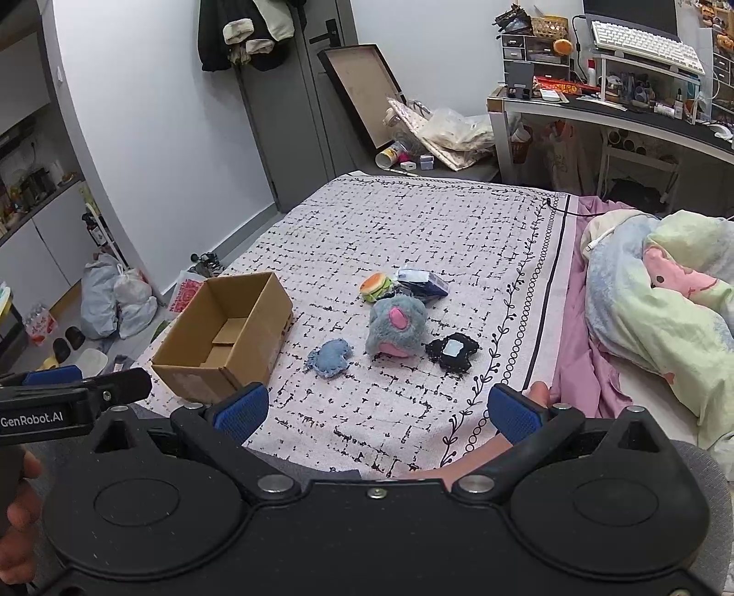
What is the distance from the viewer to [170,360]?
1.470 ft

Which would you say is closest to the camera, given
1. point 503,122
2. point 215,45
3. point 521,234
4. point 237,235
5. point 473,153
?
point 521,234

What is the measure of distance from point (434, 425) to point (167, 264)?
1.52m

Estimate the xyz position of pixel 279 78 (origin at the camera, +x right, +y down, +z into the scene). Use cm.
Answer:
(-47.1, -108.4, 134.9)

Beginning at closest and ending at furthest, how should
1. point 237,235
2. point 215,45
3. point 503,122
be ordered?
point 503,122, point 215,45, point 237,235

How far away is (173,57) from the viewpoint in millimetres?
1062

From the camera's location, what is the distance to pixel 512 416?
0.344 feet

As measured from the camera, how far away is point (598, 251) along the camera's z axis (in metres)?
0.43

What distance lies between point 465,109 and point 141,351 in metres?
1.65

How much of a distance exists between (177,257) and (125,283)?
0.30 metres

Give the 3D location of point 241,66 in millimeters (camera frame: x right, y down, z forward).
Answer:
(-702, -1228, 1367)

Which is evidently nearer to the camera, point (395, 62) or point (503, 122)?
point (503, 122)

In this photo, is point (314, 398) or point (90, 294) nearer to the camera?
point (314, 398)

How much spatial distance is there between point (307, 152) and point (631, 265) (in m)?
1.59

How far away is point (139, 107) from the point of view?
1.04 meters

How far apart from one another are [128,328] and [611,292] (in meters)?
1.74

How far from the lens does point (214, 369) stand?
374mm

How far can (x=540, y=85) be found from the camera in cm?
71.3

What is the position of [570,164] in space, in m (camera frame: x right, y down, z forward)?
(0.616, -0.440, 0.903)

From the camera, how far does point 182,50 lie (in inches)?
42.54

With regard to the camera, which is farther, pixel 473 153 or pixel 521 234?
pixel 473 153

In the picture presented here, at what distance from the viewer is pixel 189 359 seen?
0.49m

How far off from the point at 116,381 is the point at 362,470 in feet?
0.91
